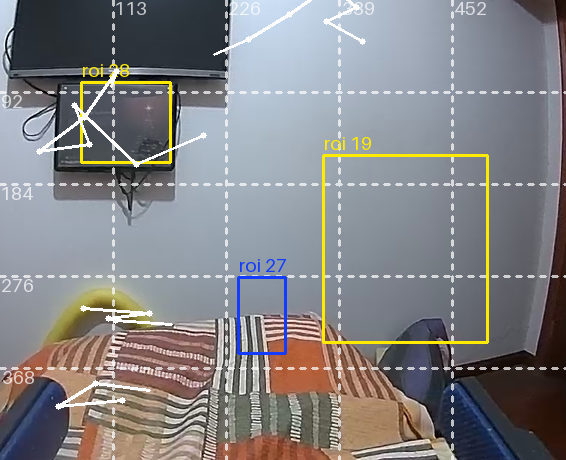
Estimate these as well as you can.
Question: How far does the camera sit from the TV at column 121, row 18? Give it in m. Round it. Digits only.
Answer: 1.3

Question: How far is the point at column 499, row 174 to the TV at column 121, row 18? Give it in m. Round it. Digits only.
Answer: 1.7

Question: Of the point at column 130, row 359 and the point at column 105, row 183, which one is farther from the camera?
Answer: point at column 105, row 183

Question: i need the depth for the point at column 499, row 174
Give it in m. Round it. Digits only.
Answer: 2.0

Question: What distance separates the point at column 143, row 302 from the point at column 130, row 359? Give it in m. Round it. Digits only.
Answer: 0.8

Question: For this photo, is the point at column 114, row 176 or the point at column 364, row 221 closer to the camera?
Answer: point at column 114, row 176

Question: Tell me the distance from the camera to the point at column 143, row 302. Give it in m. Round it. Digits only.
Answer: 1.5

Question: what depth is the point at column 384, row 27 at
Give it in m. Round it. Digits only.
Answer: 1.7

